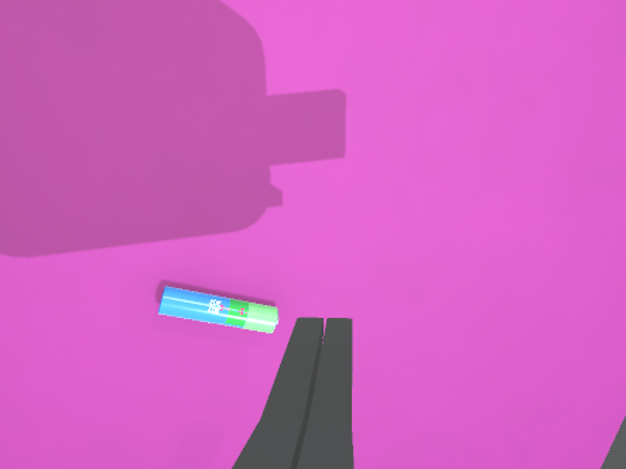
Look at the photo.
Need depth of the battery located at <218, 310> from the camera.
Answer:
It's about 18 centimetres away.
Taking depth into account, what's the distance between the battery located at <218, 310> and pixel <389, 235>?
Answer:
My estimate is 7 centimetres.
Which has more distance from the camera: pixel <102, 413> or pixel <133, 110>?
Answer:
I think pixel <102, 413>.
the camera and pixel <12, 9> more than 6 centimetres apart?
Answer:
yes
How far is pixel <462, 58> from me, looking through this camera?
Answer:
Somewhere near 17 centimetres.
camera to pixel <290, 52> distance pls
Answer:
Estimated at 16 centimetres.
